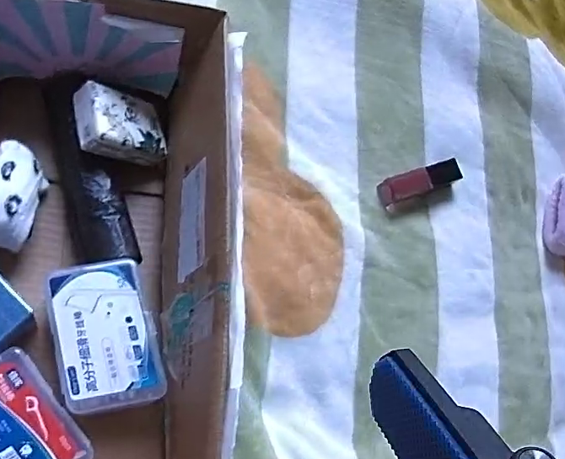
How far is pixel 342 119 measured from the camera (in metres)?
0.44

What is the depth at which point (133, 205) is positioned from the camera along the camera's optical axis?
350 mm

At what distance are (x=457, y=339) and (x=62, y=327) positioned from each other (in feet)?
1.00

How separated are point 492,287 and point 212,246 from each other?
29.3 centimetres

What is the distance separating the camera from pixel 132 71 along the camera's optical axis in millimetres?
353

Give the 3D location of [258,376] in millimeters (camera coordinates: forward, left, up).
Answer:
(347, 14, -100)

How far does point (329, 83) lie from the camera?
449mm

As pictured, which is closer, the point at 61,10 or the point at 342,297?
the point at 61,10

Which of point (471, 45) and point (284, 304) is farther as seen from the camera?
point (471, 45)

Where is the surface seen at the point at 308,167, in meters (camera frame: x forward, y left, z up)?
(0.413, -0.021, 0.049)

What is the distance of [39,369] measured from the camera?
0.938 feet

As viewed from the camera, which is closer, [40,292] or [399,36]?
[40,292]

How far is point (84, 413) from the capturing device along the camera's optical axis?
0.860 feet

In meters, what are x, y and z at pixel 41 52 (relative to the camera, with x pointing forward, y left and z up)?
(0.326, 0.167, 0.128)

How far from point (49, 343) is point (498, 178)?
424mm

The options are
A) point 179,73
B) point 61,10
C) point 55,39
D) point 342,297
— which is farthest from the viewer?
point 342,297

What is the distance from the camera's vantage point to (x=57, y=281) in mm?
283

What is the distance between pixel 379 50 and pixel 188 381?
36.0 centimetres

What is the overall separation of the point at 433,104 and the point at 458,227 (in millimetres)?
120

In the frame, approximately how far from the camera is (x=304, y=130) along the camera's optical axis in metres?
0.43

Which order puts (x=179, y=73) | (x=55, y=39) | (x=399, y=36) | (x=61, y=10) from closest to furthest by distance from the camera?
1. (x=61, y=10)
2. (x=55, y=39)
3. (x=179, y=73)
4. (x=399, y=36)

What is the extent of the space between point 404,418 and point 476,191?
0.41m

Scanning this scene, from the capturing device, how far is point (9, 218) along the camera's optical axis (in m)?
0.28
